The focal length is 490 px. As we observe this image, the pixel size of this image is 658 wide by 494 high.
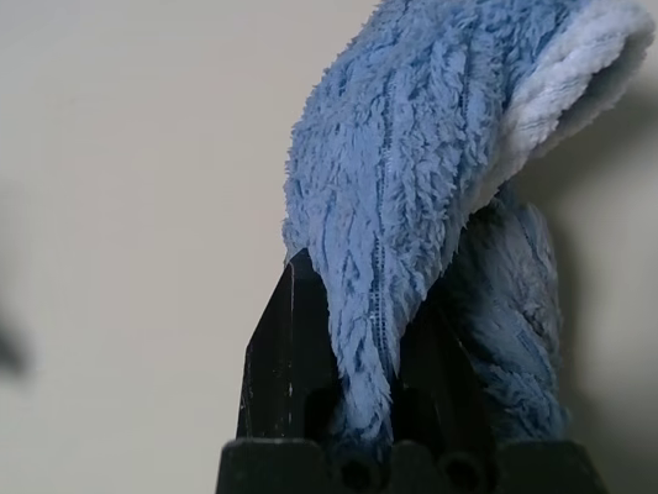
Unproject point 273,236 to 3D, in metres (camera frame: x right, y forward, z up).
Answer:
(-0.019, 0.162, 0.004)

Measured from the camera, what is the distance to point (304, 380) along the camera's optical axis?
0.245 feet

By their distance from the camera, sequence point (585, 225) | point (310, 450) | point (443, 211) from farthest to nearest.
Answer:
point (585, 225)
point (443, 211)
point (310, 450)

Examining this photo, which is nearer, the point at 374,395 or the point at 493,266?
the point at 374,395

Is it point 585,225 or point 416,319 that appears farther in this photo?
point 585,225

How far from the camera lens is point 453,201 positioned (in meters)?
0.088

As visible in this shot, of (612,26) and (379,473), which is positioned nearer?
(379,473)

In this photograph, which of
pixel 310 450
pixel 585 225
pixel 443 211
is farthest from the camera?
pixel 585 225

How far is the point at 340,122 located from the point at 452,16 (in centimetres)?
3.0

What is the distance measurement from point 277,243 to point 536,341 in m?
0.087

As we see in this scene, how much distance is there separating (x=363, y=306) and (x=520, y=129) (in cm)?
4.6

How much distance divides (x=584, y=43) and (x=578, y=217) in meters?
0.048

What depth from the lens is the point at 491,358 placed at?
3.87 inches

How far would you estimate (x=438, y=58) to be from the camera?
0.298ft

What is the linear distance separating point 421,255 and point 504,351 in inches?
1.20

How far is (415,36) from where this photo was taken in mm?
97

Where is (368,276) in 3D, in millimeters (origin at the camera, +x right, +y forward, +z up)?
(7, 82, -5)

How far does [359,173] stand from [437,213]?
16 millimetres

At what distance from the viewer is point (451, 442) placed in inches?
2.70

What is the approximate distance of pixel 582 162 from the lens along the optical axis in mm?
127

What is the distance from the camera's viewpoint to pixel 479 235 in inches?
4.25

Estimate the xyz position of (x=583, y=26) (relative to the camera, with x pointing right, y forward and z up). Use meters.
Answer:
(0.047, 0.089, 0.041)

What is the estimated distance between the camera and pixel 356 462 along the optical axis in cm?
6.5
